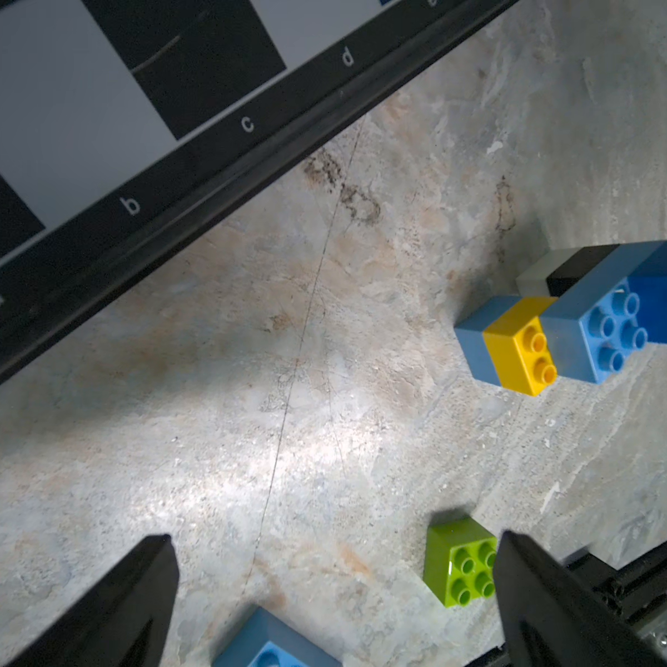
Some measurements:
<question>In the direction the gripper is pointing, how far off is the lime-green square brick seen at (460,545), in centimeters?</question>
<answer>Roughly 6.5 cm.</answer>
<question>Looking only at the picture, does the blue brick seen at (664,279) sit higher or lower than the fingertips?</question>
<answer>In the picture, the blue brick seen at (664,279) appears higher than the fingertips.</answer>
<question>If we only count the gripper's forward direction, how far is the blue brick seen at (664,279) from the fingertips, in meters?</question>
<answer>Roughly 0.084 m.</answer>
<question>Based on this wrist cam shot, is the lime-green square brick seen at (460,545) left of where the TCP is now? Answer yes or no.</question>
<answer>No.</answer>
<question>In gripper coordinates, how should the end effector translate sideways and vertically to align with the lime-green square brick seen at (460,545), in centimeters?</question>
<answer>The gripper should go 6.6 cm to the right and 8.8 cm down.</answer>
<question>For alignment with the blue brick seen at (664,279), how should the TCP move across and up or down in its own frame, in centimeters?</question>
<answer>The sideways and vertical offset from the gripper's axis to the blue brick seen at (664,279) is 13.5 cm to the right and 4.0 cm up.</answer>
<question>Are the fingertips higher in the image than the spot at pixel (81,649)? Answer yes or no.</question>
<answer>Yes.</answer>
